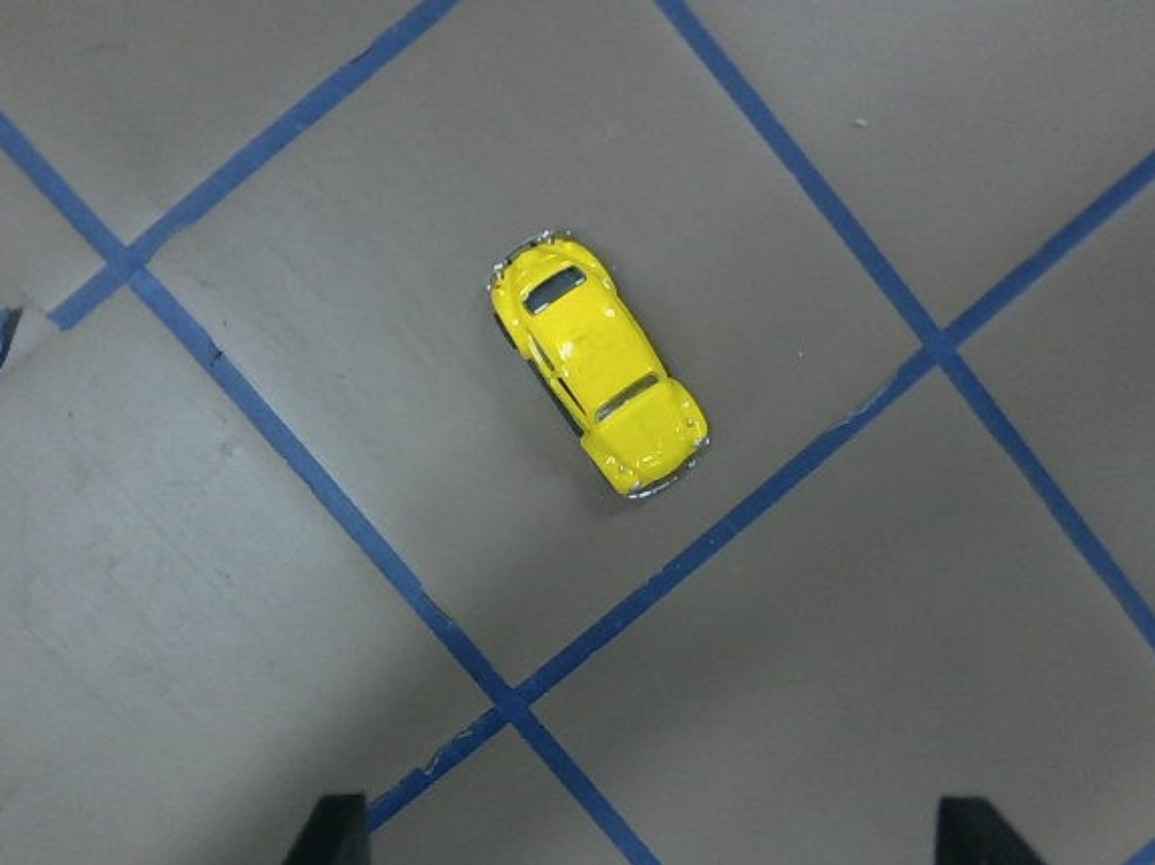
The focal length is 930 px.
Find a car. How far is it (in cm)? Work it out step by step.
Position in the image: (597, 368)
Opposite edges: (520, 248), (674, 476)
Size in pixels = √((674 − 520)² + (476 − 248)²) = 275 px
True size ≈ 10.8 cm
Depth = focal length × true size ÷ size in pixels = 930 × 10.8 ÷ 275 = 36.5 cm
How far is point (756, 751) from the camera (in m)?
0.396
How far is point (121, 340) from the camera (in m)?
0.366
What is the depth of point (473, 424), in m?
0.377
